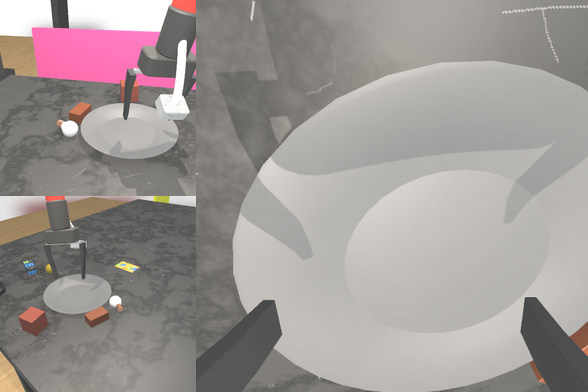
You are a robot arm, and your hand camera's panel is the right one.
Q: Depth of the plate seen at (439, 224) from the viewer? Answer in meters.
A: 0.14 meters from the camera.
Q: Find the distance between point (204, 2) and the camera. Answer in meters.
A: Roughly 0.10 meters.
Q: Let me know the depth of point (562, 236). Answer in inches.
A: That's 6 inches.
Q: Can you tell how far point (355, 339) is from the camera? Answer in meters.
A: The depth is 0.17 meters.
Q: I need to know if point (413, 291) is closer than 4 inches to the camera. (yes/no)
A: No.
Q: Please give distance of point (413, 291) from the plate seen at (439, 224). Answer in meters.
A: Best guess: 0.05 meters.
